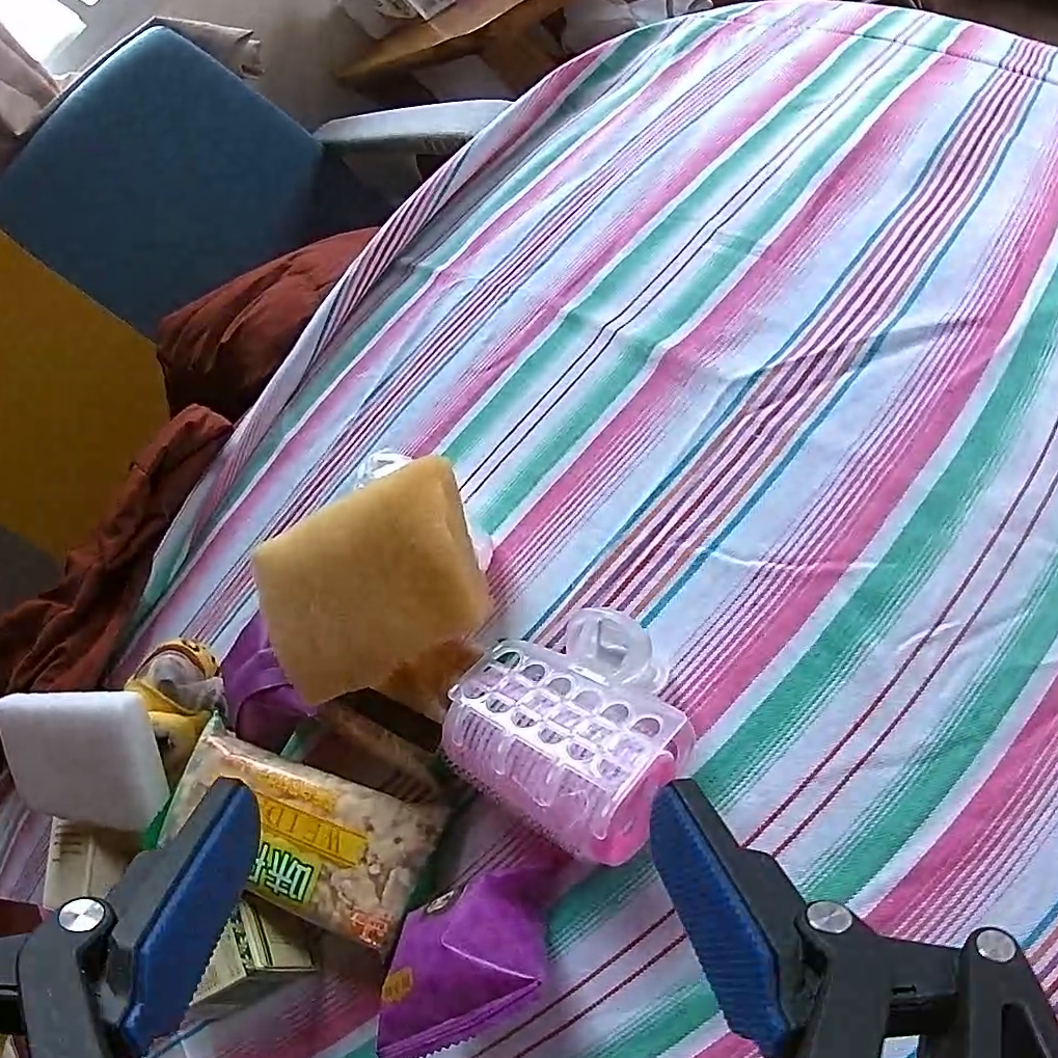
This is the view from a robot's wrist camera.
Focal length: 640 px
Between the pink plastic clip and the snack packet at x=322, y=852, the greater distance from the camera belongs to the snack packet.
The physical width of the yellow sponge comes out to 2.9 inches.
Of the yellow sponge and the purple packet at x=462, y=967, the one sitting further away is the yellow sponge.
